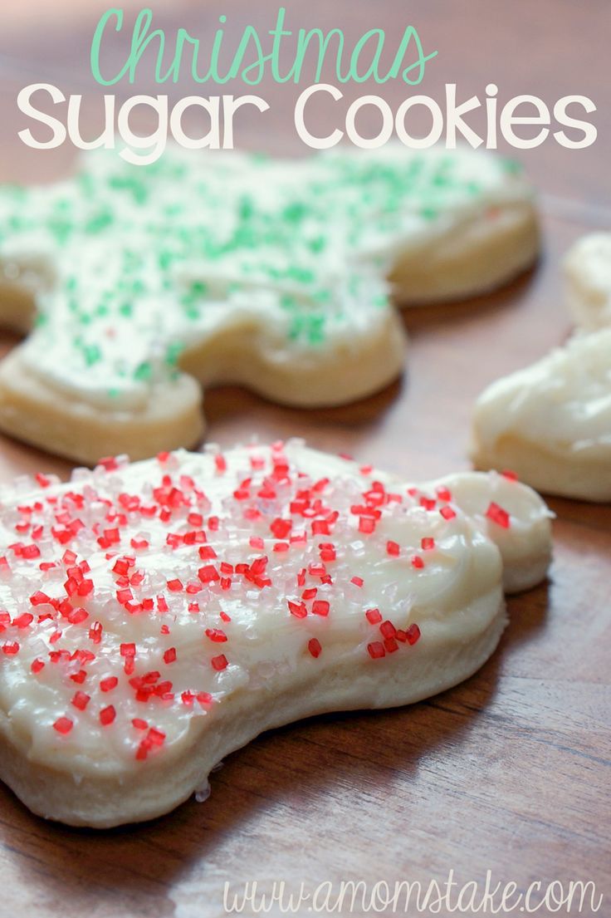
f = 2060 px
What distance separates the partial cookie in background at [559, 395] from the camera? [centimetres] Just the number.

33.7

